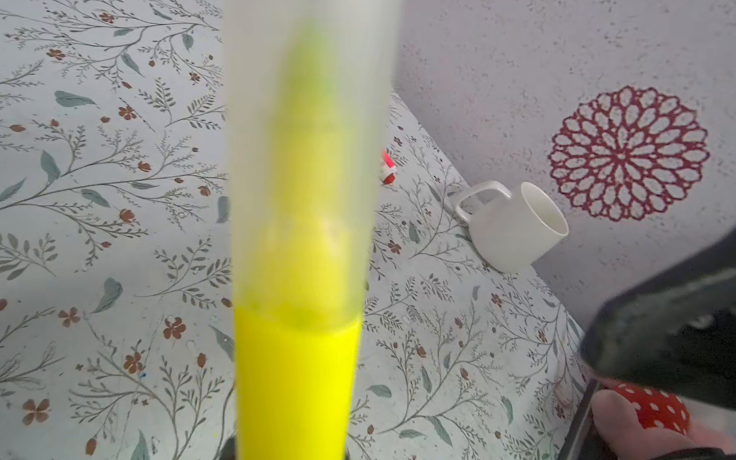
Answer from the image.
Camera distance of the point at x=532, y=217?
Somewhere near 55.2 centimetres.
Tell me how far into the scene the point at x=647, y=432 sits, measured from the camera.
That's 50.6 centimetres.
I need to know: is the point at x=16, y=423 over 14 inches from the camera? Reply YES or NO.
NO
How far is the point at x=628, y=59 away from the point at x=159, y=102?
Approximately 59.9 centimetres.
